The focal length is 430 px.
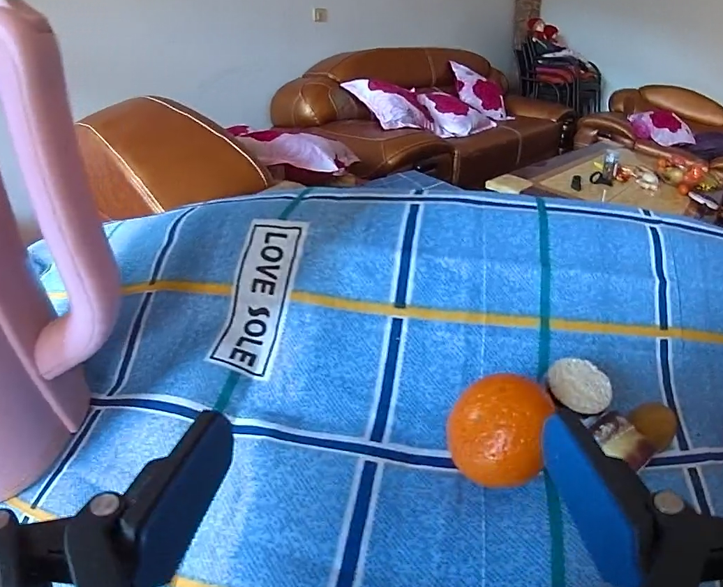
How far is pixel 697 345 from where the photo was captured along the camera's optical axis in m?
0.196

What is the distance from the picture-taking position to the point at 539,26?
10.157 ft

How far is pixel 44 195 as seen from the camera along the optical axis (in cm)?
12.5

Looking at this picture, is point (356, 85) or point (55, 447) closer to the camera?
point (55, 447)

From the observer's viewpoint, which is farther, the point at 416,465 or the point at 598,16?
the point at 598,16

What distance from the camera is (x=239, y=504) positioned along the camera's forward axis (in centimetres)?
15.3

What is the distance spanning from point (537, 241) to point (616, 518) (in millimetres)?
193

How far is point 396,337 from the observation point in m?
0.221

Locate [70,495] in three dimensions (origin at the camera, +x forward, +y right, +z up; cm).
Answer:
(15.1, -14.0, -9.4)

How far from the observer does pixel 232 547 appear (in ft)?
0.449

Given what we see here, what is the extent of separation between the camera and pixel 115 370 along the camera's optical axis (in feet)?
0.734

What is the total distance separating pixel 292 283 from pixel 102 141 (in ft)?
2.991

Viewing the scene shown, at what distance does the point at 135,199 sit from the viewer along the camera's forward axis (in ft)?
2.677

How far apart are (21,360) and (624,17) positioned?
446.4 centimetres

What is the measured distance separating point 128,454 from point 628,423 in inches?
8.91

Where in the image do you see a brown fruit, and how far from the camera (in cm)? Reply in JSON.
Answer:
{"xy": [654, 424], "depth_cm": 15.2}

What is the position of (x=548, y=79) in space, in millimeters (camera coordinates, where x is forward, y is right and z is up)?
(3107, 1595, 1869)

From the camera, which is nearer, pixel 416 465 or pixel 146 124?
pixel 416 465
